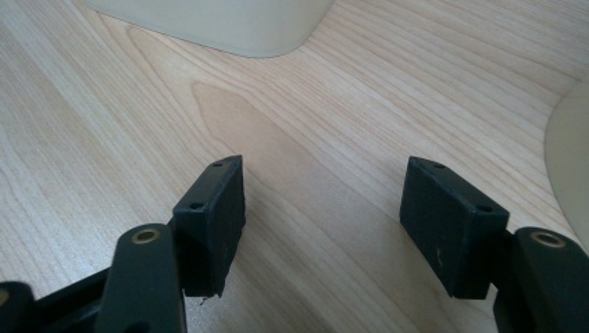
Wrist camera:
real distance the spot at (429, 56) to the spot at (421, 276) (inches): 4.3
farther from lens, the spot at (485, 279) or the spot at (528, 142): spot at (528, 142)
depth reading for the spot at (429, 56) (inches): 6.0
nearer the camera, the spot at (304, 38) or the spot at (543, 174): spot at (543, 174)
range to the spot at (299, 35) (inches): 6.0
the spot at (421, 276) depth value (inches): 3.9
